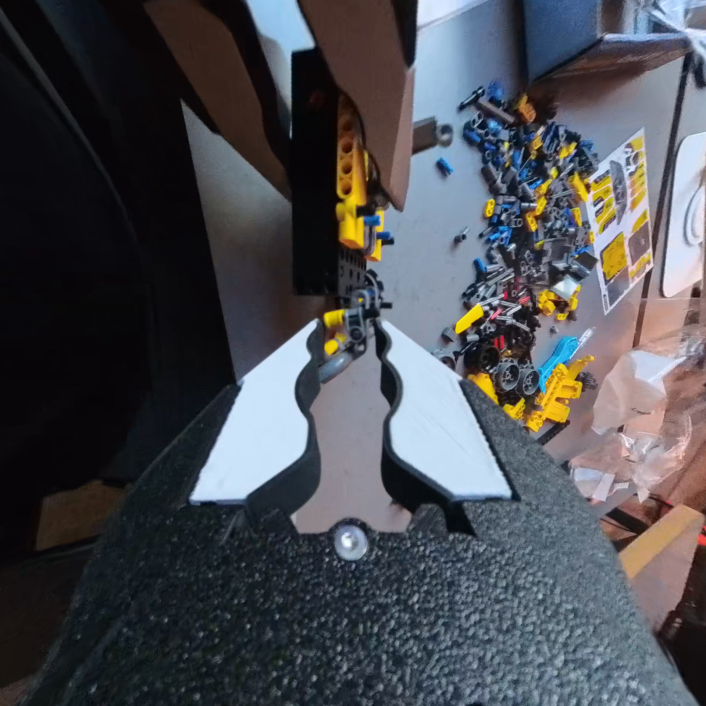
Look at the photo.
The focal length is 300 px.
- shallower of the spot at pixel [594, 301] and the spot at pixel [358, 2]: The spot at pixel [358, 2]
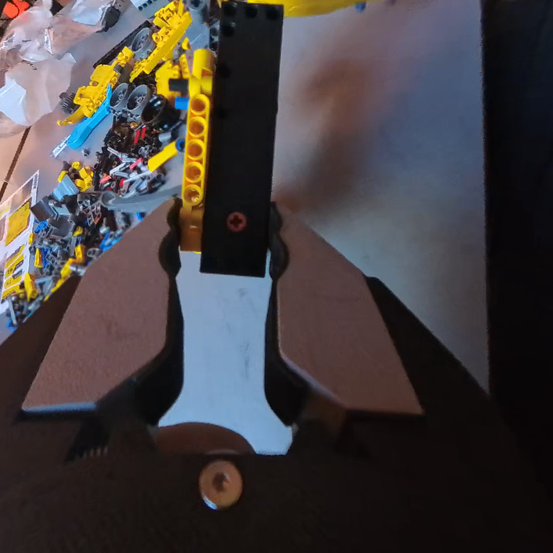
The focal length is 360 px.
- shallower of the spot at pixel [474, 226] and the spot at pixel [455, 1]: The spot at pixel [474, 226]
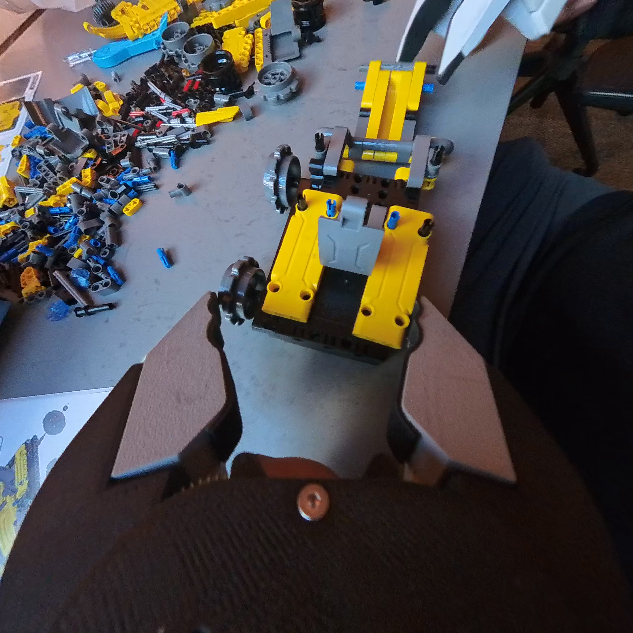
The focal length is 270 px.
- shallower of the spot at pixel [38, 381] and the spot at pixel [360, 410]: The spot at pixel [360, 410]
